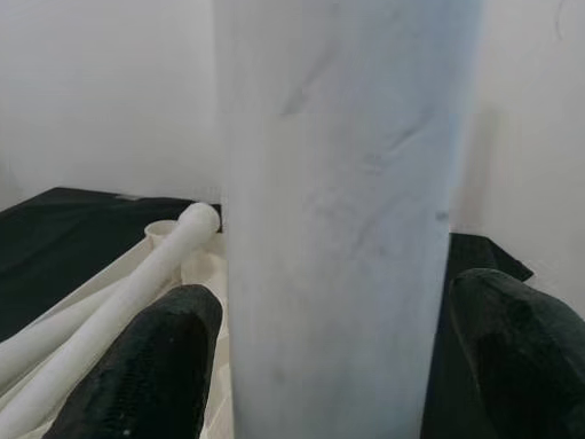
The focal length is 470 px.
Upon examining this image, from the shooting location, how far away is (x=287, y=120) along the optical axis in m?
0.064

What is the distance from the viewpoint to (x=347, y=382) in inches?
2.82

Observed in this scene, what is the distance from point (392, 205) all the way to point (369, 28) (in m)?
0.023

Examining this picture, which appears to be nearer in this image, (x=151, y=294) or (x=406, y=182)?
(x=406, y=182)

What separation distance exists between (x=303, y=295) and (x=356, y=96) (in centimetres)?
2.9

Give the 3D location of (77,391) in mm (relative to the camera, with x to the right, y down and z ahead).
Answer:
(-32, 26, 69)

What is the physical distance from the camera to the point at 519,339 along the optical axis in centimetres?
7.1

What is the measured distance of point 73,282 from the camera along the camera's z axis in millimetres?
537

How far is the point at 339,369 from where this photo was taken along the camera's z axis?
0.233 feet

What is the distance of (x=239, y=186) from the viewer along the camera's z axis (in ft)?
0.234

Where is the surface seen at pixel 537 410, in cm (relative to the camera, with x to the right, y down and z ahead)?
(3.5, 2.7, 6.4)

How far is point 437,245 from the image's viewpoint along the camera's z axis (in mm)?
72

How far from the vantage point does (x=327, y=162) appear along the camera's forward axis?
64 millimetres

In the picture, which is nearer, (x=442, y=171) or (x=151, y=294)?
(x=442, y=171)

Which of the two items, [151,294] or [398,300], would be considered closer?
[398,300]

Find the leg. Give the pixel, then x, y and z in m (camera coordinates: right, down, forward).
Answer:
[337, 230], at (0.006, 0.002, 0.065)

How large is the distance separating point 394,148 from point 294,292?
2.5 centimetres
